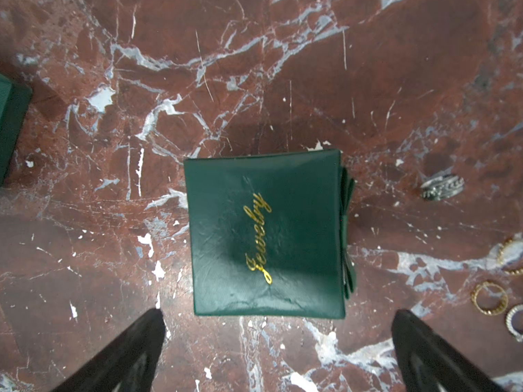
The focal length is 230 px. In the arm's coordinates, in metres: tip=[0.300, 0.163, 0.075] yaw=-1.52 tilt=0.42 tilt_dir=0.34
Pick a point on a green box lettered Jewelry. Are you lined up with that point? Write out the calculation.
Green box lettered Jewelry: pixel (264, 233)
Spot straight below the gripper: (283, 287)
Error right in the picture: about -0.010 m
Error up in the picture: about 0.027 m
Picture right, in the arm's axes = (cos(yaw), sin(yaw)) = (cos(-1.52), sin(-1.52)) = (0.051, -0.999)
Picture up, in the arm's axes = (-sin(yaw), cos(yaw)) = (0.999, 0.051)
Move = error right * picture right + error up * picture up = -0.010 * (0.051, -0.999) + 0.027 * (0.999, 0.051) = (0.026, 0.011) m
New position = tip + move = (0.300, 0.163) + (0.026, 0.011) = (0.326, 0.174) m
Distance to move = sqrt(0.026^2 + 0.011^2) = 0.028 m
Lined up (within 0.02 m)? 0.028 >= 0.02, so no
